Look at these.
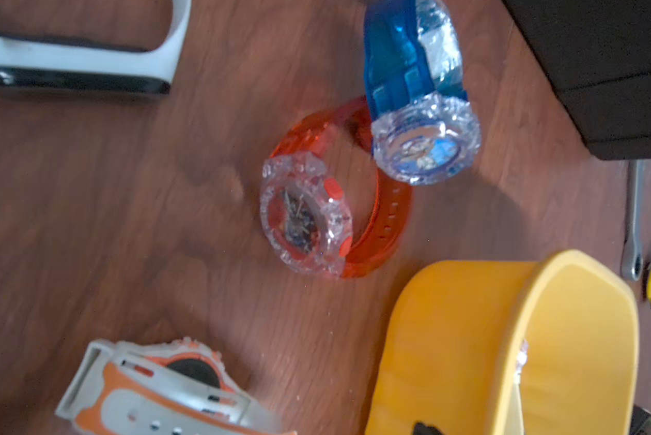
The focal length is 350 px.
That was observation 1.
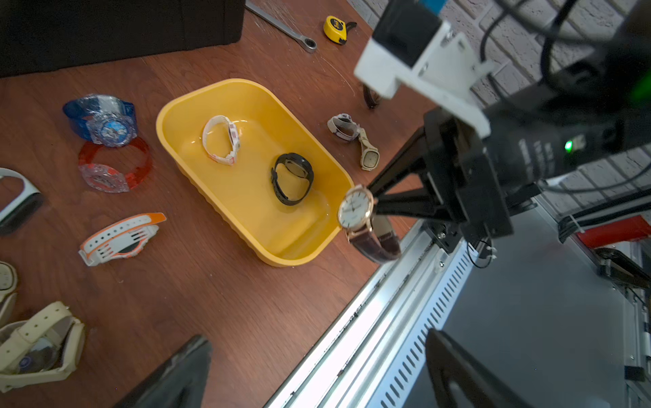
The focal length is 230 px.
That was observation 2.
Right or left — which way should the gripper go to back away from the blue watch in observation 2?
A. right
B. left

A

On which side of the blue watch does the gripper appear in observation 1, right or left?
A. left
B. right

A

